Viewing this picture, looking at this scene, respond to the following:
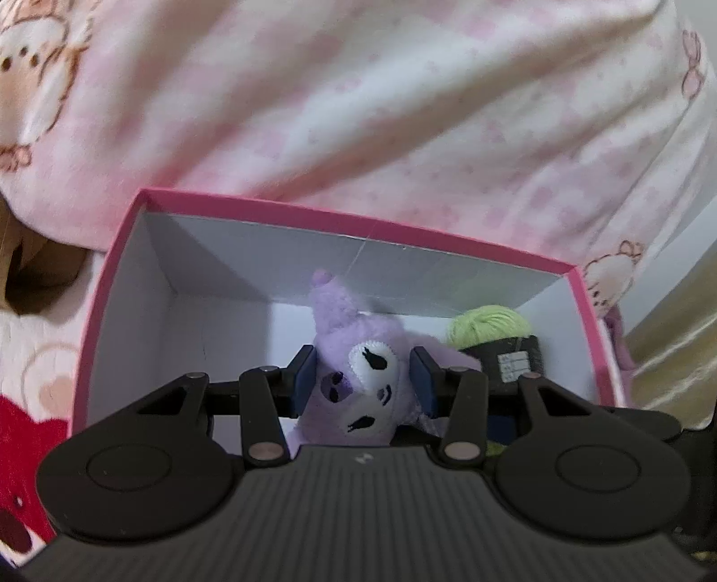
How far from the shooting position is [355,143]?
16.5 centimetres

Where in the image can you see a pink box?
[313,215]

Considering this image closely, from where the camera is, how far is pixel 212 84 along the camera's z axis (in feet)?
0.408

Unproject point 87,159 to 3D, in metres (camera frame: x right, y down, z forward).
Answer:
(-0.141, -0.062, 0.119)

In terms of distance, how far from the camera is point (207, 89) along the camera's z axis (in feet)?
0.411

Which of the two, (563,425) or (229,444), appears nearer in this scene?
(563,425)

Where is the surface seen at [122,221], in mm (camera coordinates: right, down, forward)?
(-105, -26, 117)

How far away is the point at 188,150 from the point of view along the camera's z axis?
143 millimetres

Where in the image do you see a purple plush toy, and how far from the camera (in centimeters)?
(359, 371), 13.4 centimeters

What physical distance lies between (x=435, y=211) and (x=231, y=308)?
0.153m

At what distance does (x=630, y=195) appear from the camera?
0.679 ft

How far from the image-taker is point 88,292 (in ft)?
0.617

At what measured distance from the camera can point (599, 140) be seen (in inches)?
6.82

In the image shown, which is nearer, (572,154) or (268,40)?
(268,40)

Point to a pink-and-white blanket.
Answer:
[403, 112]

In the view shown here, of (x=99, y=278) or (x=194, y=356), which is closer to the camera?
(x=99, y=278)

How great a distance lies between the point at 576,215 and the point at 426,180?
0.122 m

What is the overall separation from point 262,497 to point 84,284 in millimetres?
242

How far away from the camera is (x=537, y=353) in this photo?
20.3cm

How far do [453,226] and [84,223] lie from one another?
0.771 feet
